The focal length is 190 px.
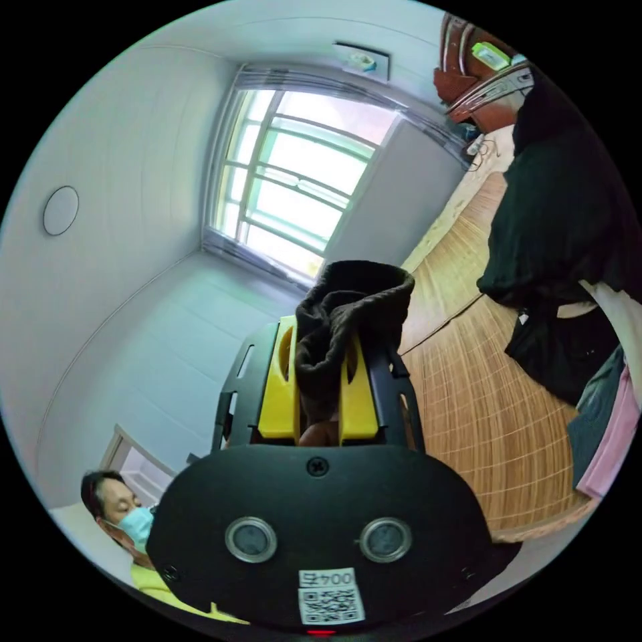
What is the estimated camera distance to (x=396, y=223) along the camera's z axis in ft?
7.05

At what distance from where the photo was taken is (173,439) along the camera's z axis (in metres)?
1.54

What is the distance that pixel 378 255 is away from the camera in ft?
8.37

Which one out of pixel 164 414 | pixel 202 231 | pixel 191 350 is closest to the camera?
pixel 164 414

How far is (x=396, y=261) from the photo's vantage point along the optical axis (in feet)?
8.12

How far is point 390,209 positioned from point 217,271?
3215 millimetres

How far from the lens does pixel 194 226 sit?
292.3 cm

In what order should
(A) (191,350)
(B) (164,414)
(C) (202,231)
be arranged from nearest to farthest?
(B) (164,414)
(A) (191,350)
(C) (202,231)

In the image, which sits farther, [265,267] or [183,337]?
[265,267]

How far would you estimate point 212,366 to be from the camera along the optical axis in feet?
7.45

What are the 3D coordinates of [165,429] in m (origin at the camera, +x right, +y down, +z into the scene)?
(-1.823, 1.153, 1.558)

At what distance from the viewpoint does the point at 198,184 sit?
2316 mm

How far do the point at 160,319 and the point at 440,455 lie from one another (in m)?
3.46

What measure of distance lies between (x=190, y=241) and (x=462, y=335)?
175.78 inches

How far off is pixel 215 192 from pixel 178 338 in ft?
8.57

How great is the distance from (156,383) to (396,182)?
153.00 inches

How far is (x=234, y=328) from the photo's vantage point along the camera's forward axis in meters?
2.74

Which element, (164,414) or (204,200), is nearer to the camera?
(164,414)

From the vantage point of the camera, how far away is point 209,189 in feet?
8.27

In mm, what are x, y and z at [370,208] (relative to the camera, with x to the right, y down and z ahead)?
(617, -1569, 2128)

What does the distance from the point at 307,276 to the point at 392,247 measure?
161.4cm

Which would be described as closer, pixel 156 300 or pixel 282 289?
pixel 156 300

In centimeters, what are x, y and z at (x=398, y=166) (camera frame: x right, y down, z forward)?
(90.0, -192.0, 162.9)
